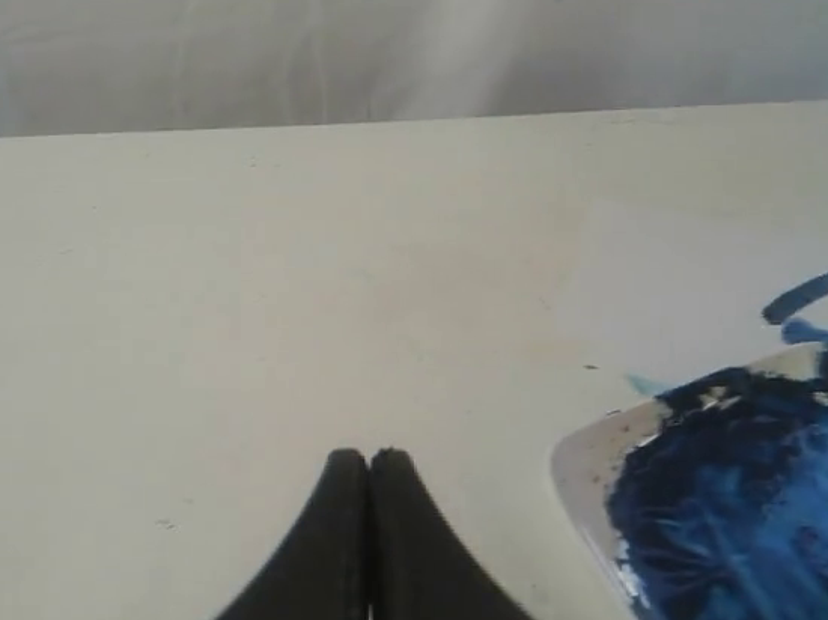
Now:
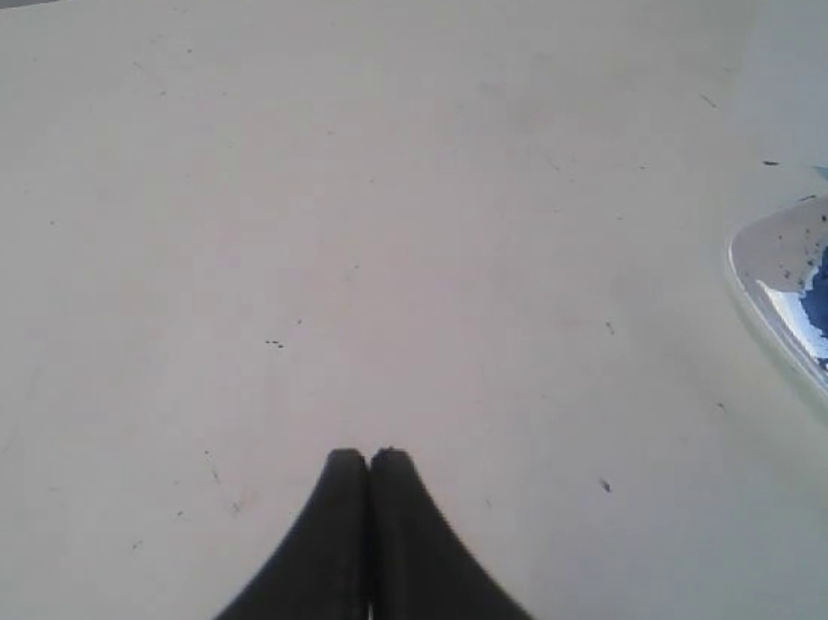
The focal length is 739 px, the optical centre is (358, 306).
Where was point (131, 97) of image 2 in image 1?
[45, 250]
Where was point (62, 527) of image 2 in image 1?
out of view
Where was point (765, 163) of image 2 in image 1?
[586, 366]
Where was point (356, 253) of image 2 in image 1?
[246, 433]
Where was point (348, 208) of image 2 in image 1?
[242, 385]
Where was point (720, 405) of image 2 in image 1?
[536, 598]
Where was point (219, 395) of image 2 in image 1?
[112, 577]
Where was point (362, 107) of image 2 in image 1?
[261, 281]
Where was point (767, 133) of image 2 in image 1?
[591, 338]
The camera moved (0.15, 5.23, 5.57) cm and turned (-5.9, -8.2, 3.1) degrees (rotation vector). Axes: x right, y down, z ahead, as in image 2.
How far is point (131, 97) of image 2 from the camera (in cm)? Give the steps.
In image 1: (45, 250)
Lens distortion: small
Without the rotation = (45, 250) rotated by (5.9, 8.2, -3.1) degrees = (156, 191)
Parallax in y = 191 − 97 = 94 px
Pixels from centre = 191 − 306 = -115 px
Depth = (focal length × move down − pixels from centre × move ahead) / parallax = (739 × 5.23 − (-115) × 5.57) / 94 = (3864.97 − (-640.55)) / 94 = 4505.52 / 94 = 47.9 cm
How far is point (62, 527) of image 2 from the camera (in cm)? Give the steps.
In image 1: out of view, so can't triangulate
Depth by eye ≈ 25.2 cm
